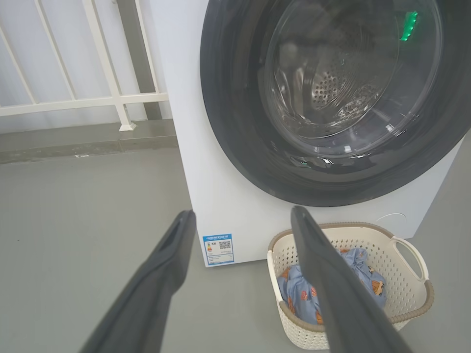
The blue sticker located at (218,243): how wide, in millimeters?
Best guess: 62 millimeters.

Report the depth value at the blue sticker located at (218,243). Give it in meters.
Around 0.539 meters.

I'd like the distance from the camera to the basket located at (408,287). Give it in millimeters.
Depth: 453 millimeters.

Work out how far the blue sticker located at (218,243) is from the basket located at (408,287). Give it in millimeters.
They're about 381 millimeters apart.

